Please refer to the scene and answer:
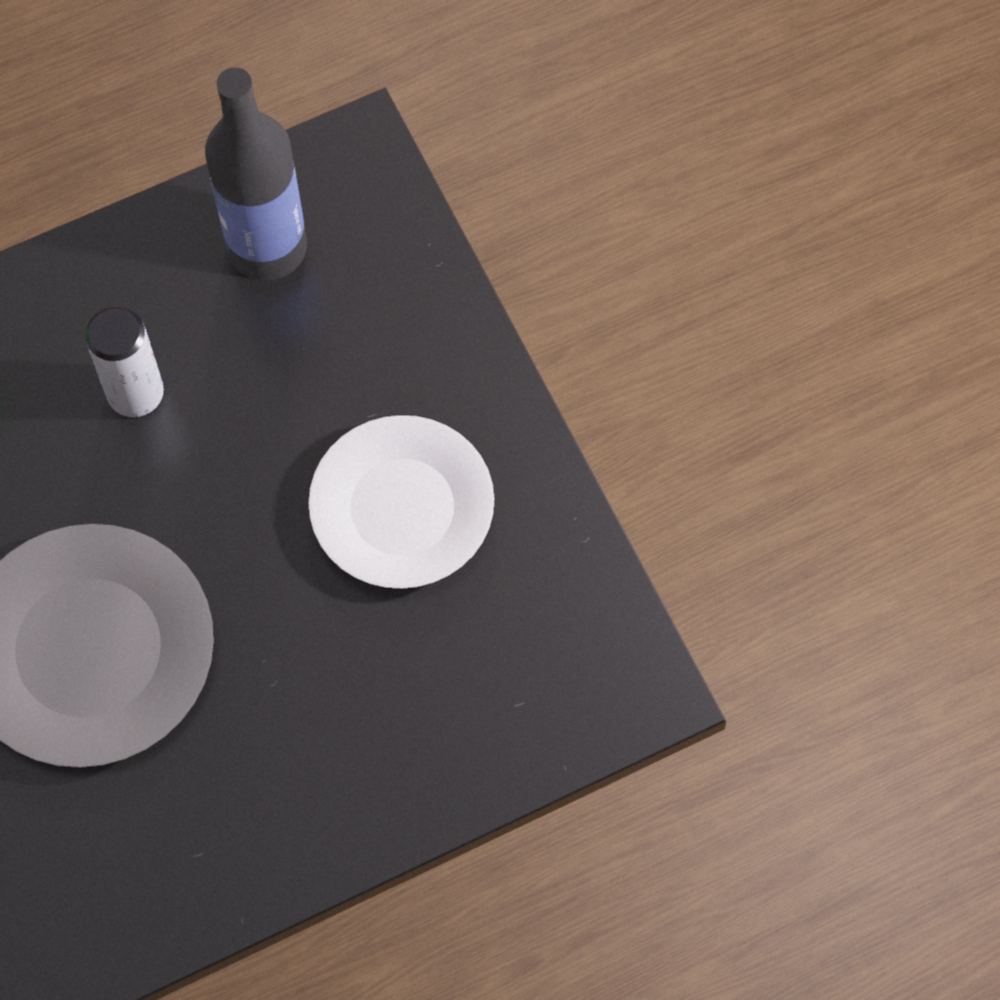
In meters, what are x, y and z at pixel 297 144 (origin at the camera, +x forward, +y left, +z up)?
(2.541, 0.196, 0.343)

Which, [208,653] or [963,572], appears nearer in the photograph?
[208,653]

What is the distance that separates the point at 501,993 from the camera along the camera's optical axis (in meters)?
2.92

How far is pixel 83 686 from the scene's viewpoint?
2340mm

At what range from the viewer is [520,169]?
329.7cm

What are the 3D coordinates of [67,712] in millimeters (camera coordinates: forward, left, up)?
(2331, 383, -188)

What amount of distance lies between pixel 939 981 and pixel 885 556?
50.4 cm

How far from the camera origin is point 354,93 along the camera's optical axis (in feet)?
10.96

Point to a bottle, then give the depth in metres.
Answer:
[254,184], 2.314 metres

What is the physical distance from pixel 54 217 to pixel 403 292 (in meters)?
0.94

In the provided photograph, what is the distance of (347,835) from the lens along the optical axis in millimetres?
2292

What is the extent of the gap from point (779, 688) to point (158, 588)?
938 mm

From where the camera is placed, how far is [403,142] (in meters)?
2.54

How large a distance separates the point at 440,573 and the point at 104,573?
0.30 m

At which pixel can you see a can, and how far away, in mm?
(124,361), 2321 mm

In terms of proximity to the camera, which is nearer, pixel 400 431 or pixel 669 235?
pixel 400 431

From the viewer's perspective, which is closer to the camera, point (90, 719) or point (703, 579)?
point (90, 719)

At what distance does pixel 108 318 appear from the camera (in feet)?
7.64

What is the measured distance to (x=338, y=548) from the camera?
237.3 centimetres
